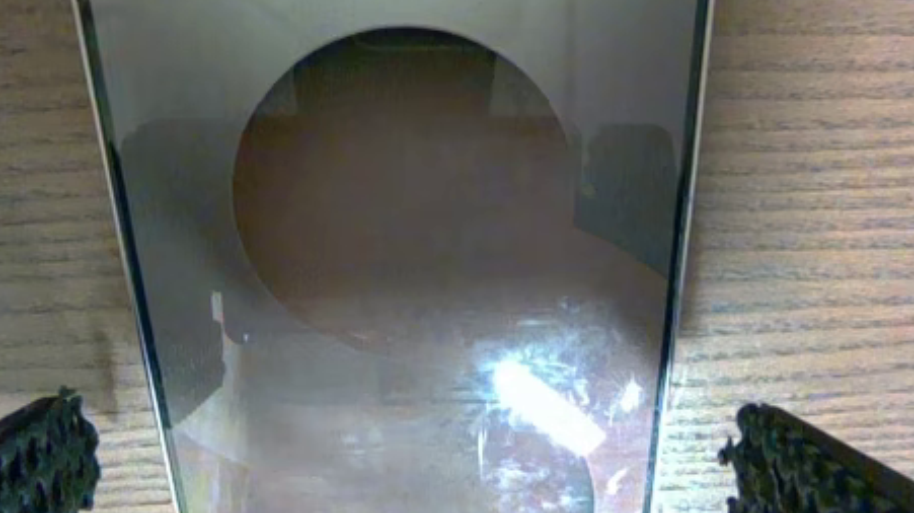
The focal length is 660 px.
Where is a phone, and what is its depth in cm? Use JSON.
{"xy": [394, 23], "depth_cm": 8.5}
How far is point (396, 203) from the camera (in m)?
0.094
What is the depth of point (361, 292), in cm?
9.8
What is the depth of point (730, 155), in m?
0.099
